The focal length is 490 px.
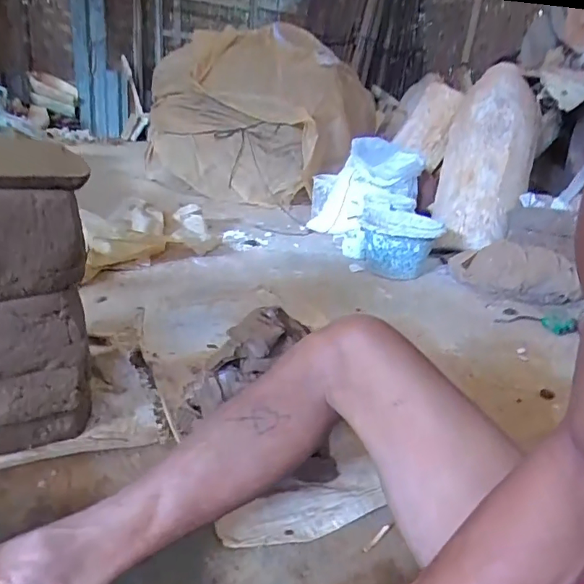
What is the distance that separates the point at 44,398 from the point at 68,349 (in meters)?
0.07

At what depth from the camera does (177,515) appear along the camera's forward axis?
0.47 metres

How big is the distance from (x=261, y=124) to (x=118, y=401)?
1.56m

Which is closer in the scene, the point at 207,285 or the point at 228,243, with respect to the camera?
the point at 207,285

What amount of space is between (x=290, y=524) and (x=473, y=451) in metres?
0.26

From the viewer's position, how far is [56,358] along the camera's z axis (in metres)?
0.63

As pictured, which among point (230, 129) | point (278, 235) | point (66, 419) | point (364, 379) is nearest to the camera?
point (364, 379)

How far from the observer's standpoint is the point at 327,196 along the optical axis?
5.951 ft

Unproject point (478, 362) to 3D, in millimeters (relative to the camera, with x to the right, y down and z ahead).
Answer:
(392, 148, 1024)

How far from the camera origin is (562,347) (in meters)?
1.11

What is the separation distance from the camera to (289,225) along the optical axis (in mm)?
1871

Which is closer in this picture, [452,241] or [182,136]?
[452,241]

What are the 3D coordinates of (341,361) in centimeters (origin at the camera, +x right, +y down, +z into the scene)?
(5.6, 7.8, 54.9)

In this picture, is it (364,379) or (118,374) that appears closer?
(364,379)

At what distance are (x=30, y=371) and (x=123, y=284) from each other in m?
0.64

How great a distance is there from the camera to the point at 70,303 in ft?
2.06

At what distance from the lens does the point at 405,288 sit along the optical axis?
134.1 centimetres

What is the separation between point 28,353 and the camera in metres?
0.61

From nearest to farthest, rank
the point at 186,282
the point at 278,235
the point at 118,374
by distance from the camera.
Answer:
the point at 118,374 < the point at 186,282 < the point at 278,235

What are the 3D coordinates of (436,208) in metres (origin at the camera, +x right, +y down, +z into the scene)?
(0.490, -0.282, 1.649)

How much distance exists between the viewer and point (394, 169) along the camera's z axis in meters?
1.66

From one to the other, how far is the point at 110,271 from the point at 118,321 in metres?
0.27

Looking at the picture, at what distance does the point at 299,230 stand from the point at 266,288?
0.61 meters
